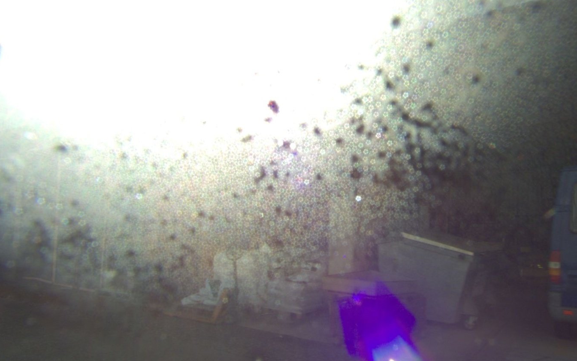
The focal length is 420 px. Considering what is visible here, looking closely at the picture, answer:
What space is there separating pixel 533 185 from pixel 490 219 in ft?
7.16

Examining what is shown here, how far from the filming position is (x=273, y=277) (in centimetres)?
737

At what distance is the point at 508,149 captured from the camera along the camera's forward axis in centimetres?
1480

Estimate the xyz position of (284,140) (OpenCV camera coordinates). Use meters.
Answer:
(-0.12, -1.51, 16.68)

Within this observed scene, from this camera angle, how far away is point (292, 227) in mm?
10098

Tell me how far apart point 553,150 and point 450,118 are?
4319mm

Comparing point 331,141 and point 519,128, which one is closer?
point 519,128

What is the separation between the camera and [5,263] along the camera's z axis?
35.2ft

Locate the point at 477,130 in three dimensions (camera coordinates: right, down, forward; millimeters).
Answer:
(5906, -1518, 12883)

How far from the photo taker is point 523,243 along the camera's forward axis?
1430 centimetres

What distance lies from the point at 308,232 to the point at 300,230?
35cm

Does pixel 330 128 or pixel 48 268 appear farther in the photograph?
pixel 330 128

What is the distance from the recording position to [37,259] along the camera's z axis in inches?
444

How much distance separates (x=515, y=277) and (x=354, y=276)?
688cm

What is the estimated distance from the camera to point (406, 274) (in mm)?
6496

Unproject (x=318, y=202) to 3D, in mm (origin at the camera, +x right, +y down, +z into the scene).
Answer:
(808, 566, 11008)

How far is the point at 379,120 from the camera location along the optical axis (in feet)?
44.0

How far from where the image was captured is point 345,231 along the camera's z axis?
6976 millimetres

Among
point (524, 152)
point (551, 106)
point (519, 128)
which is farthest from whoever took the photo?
point (524, 152)

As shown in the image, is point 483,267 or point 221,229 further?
point 221,229

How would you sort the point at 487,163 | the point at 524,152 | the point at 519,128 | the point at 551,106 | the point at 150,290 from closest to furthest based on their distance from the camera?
1. the point at 150,290
2. the point at 551,106
3. the point at 519,128
4. the point at 524,152
5. the point at 487,163

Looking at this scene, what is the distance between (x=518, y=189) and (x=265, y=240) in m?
12.8

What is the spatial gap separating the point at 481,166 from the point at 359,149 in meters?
5.37
